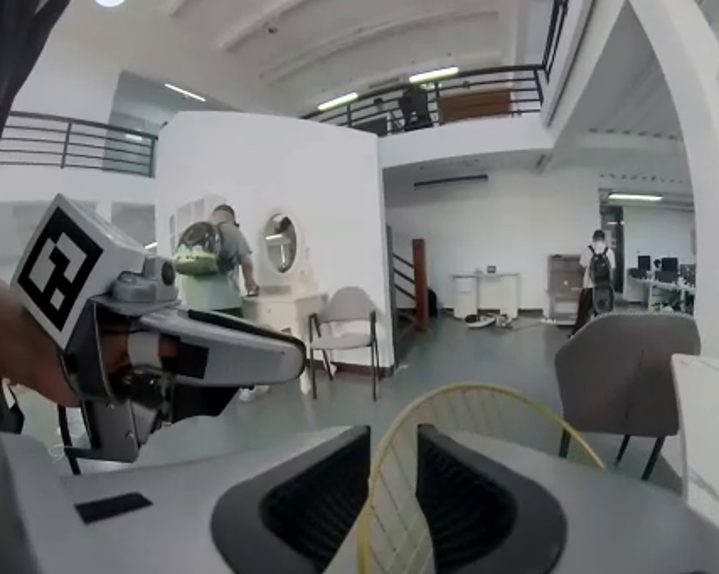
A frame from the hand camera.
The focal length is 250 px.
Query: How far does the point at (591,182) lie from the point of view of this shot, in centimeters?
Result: 275.5 centimeters
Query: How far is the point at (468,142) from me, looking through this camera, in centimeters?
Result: 272.9 centimeters
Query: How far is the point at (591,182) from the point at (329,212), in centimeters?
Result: 383.8 centimeters
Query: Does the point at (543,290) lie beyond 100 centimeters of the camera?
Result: yes
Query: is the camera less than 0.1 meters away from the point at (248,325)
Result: no
